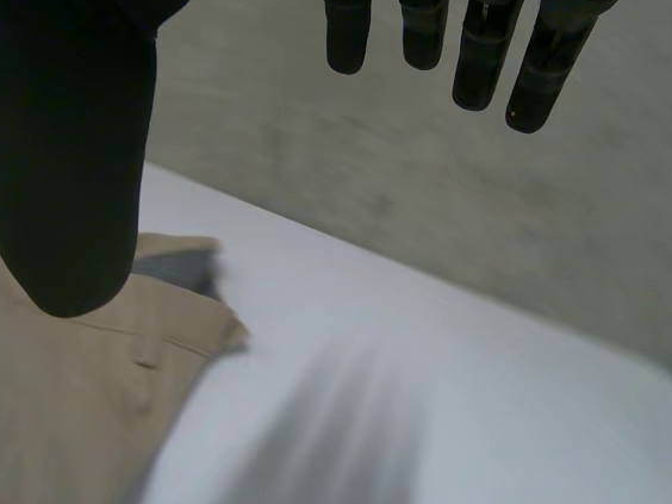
Looking from the camera, how much further away is the point at (x=630, y=190) than the point at (x=308, y=285) in centimetres?
11.2
Looking from the camera, how much further away is the point at (x=316, y=29) than the point at (x=361, y=422) in centimetres?
30.8
The point at (x=468, y=118) is how far from the camera in centimetres?
61.6
What's the depth of the point at (x=305, y=215) in this frame in centimetres?
70.2
How far is the point at (x=308, y=285) to the point at (x=316, y=29) in centimetres?
35.7
